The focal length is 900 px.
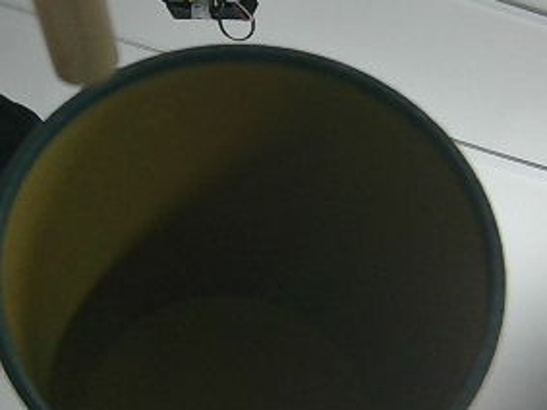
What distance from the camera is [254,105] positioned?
0.158 metres

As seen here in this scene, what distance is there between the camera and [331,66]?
148 millimetres

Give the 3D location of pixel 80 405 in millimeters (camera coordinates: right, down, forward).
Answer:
(-41, 42, 189)

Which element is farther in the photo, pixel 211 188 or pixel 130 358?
pixel 130 358

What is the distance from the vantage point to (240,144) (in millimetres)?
166

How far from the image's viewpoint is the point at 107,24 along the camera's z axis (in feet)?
0.412

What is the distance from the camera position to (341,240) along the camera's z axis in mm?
178

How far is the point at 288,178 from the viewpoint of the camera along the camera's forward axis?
0.564 ft

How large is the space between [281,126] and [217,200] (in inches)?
0.96

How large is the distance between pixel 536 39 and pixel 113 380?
94.17 inches

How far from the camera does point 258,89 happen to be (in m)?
0.155

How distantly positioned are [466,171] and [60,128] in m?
0.065

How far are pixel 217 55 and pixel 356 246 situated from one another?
0.050m

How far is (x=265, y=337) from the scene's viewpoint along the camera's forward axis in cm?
20.1

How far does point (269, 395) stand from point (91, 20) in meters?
0.100

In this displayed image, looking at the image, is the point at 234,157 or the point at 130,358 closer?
the point at 234,157

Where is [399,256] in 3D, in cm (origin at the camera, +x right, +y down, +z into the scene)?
(2.3, 0.9, 16.7)

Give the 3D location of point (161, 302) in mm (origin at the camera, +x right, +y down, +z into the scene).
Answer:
(-25, 22, 201)

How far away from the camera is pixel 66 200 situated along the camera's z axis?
15.8 centimetres

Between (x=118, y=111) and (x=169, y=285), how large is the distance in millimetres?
58
